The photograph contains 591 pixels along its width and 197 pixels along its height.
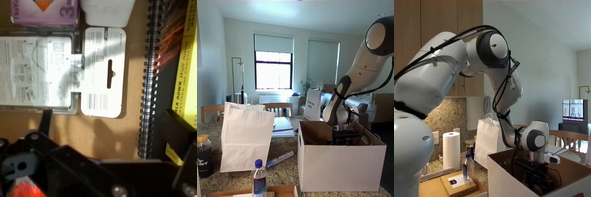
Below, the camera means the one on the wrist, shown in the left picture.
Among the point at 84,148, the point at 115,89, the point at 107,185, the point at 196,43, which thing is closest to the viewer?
the point at 107,185

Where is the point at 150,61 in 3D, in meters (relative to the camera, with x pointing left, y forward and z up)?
(-0.060, 0.243, 0.043)

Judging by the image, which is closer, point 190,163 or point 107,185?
point 107,185

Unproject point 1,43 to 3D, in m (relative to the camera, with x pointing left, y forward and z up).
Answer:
(0.111, 0.219, 0.063)

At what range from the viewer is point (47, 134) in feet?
0.398

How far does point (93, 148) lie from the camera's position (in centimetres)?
27.7

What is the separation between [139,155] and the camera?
27.6 cm

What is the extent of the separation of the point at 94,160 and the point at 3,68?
165mm

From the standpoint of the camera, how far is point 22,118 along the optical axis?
259 mm

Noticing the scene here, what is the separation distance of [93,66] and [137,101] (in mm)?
74

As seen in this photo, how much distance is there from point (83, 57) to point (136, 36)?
6.6 centimetres

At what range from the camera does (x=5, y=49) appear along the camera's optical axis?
0.724 ft

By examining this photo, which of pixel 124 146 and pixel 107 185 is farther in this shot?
pixel 124 146

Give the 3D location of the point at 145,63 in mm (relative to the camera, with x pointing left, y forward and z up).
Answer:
(-55, 248, 41)

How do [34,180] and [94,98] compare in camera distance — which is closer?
[34,180]

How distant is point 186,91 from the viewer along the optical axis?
226 millimetres

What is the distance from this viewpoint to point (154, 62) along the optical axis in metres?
0.243

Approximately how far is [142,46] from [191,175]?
18.4cm

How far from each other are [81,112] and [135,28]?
12.0cm

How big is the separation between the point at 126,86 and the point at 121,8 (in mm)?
90

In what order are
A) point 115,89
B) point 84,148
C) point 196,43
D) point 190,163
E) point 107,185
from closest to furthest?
point 107,185 < point 190,163 < point 196,43 < point 115,89 < point 84,148

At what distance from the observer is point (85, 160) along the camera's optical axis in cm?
9.0

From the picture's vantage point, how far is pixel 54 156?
0.090m
